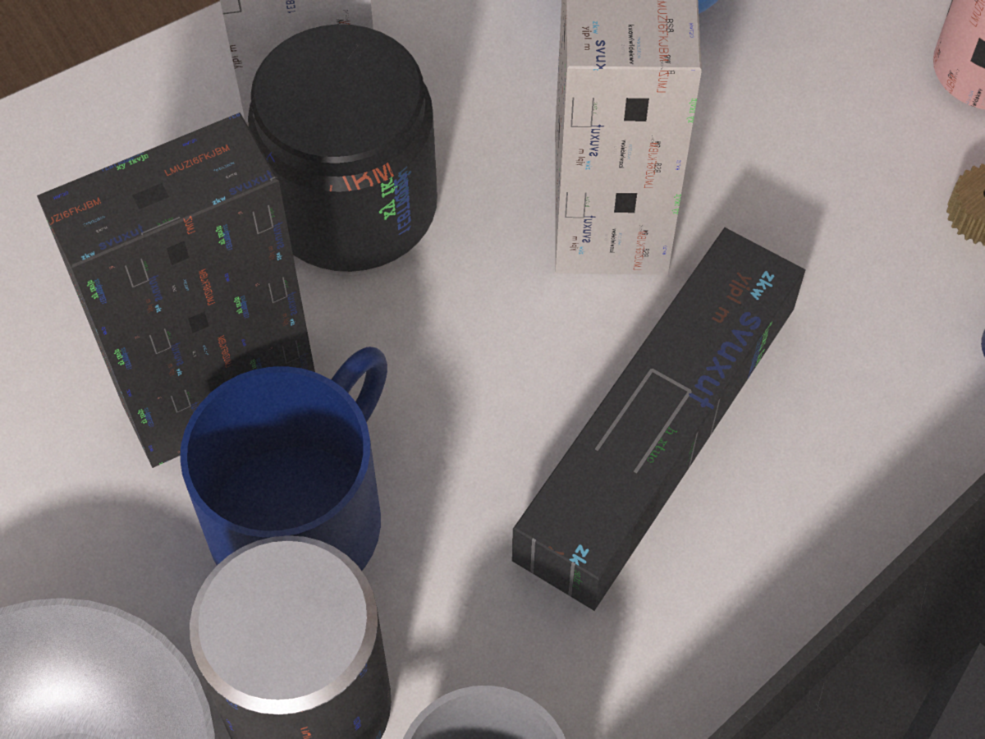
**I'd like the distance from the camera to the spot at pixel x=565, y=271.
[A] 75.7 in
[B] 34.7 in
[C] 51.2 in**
B

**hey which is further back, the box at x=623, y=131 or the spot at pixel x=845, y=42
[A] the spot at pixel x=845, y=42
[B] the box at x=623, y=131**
A

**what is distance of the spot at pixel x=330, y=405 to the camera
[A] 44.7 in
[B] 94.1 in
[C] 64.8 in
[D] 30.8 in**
D

